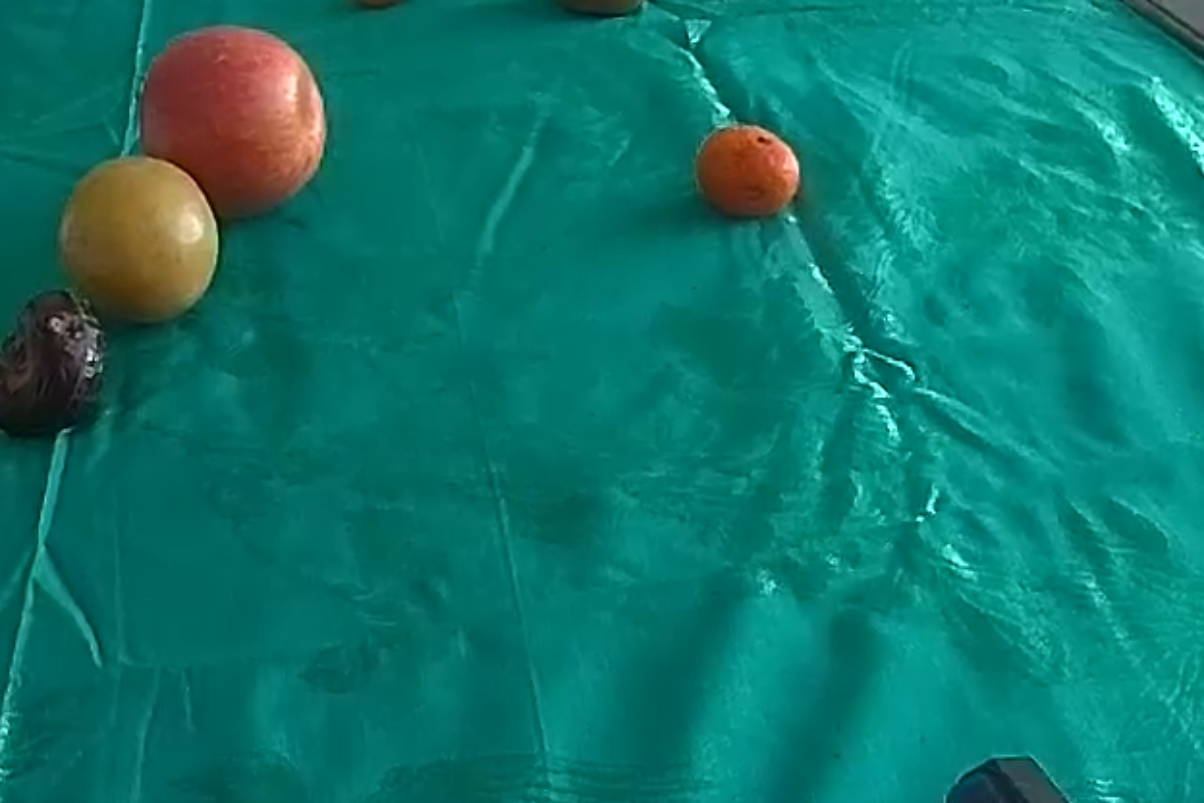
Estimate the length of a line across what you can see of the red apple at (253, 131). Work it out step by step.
Real size: about 6.7 cm
Endpoints: (161, 50), (308, 179)
Size in pixels = sqrt((308 - 161)^2 + (179 - 50)^2) = 196 px
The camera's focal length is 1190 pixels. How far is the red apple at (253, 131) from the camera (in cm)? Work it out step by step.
Depth = focal length * real size / size in pixels = 1190 * 6.7 / 196 = 40.7 cm
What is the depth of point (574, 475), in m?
0.31
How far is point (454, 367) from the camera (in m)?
0.34
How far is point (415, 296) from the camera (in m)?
0.37
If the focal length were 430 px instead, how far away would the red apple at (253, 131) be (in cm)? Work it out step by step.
Depth = focal length * real size / size in pixels = 430 * 6.7 / 196 = 14.7 cm
